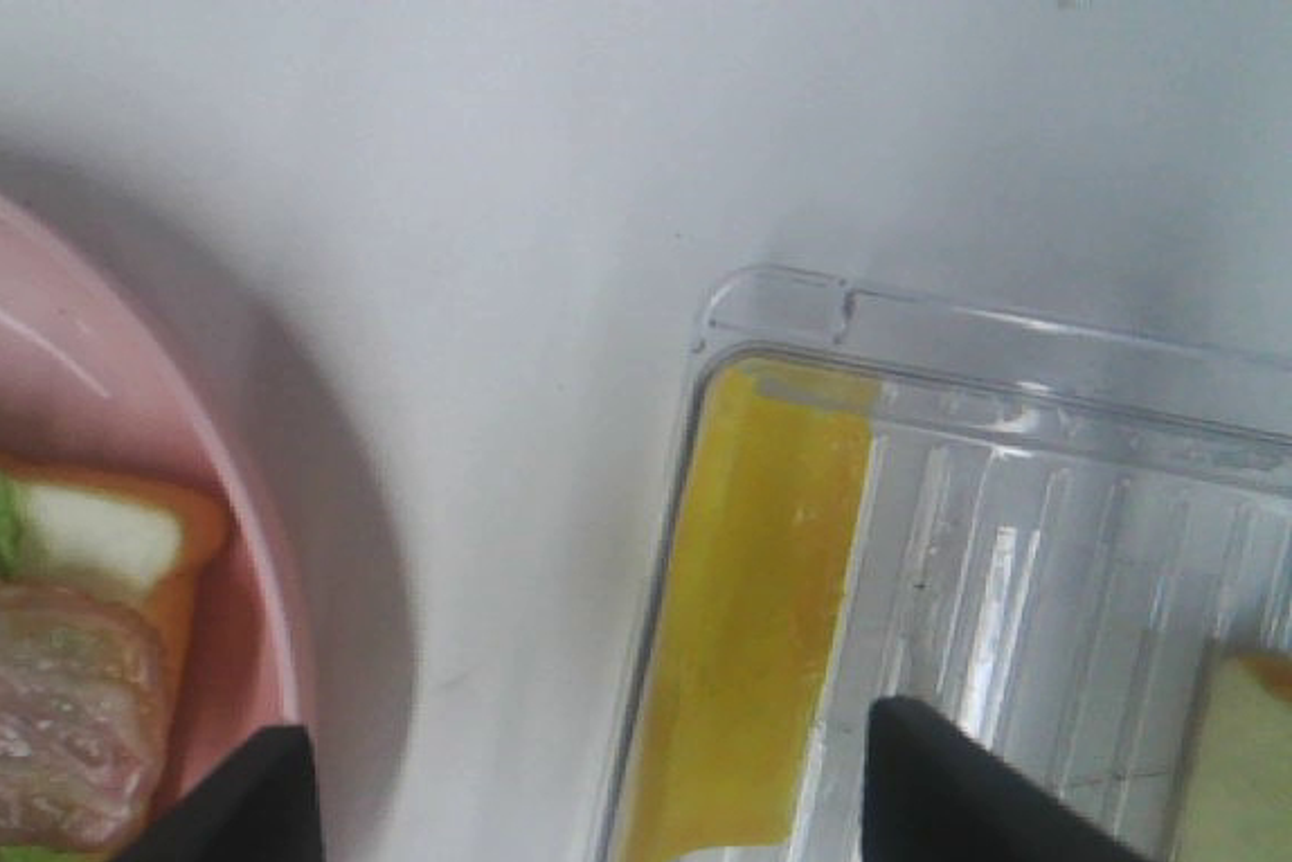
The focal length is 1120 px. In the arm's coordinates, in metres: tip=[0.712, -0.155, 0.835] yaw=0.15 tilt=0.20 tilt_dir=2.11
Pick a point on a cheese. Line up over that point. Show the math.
Cheese: pixel (746, 631)
Spot straight below the gripper: (600, 574)
Gap right in the image ≈ 0.026 m
Gap up in the image ≈ -0.006 m
Image right, in the arm's axes = (cos(yaw), sin(yaw)) = (cos(0.15), sin(0.15)) = (0.989, 0.149)
Image up, in the arm's axes = (-sin(yaw), cos(yaw)) = (-0.149, 0.989)
Move = gap right · image right + gap up · image up = 0.026 · (0.989, 0.149) + (-0.006) · (-0.149, 0.989) = (0.027, -0.002) m
New position = tip + move = (0.712, -0.155) + (0.027, -0.002) = (0.739, -0.157) m
Length of the move = √(0.027² + (-0.002)²) = 0.027 m
Lined up before the move (within 0.02 m)? 0.027 ≥ 0.02, so no
